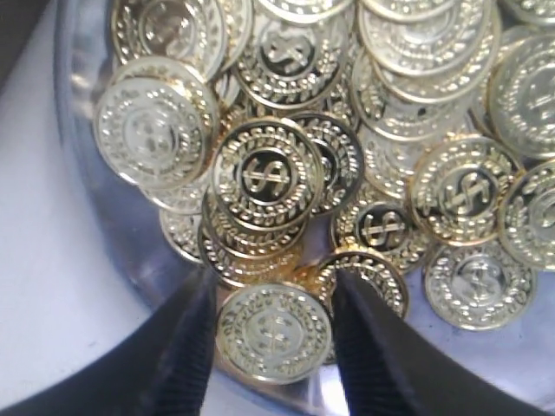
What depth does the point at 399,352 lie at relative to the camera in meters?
0.078

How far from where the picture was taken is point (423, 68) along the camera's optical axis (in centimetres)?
11.9

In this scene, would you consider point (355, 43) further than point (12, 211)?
No

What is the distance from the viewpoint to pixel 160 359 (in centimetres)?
7.4

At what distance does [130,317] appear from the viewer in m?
0.154

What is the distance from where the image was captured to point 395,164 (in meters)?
0.130

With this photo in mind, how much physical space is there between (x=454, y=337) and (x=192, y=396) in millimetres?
94

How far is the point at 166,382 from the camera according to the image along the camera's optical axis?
6.8 centimetres

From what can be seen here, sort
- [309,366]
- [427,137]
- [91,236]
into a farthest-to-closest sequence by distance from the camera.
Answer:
1. [91,236]
2. [427,137]
3. [309,366]

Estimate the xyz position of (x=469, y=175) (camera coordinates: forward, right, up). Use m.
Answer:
(0.131, 0.059, 0.004)

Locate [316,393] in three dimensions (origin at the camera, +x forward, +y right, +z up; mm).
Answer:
(139, 13, -66)

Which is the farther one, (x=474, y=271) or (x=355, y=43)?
(x=474, y=271)

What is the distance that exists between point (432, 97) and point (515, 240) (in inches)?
2.08

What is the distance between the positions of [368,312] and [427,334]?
65 mm

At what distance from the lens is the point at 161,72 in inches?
4.47

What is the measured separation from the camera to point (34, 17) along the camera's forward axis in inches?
4.97

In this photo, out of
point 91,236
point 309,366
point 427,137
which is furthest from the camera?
point 91,236

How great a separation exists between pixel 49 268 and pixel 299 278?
9.1cm

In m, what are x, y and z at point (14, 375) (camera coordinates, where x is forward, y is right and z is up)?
(0.162, -0.099, -0.071)

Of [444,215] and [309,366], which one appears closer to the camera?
[309,366]

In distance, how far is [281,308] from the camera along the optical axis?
10.4cm

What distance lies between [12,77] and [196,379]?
110 mm

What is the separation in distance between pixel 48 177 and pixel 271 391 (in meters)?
0.104
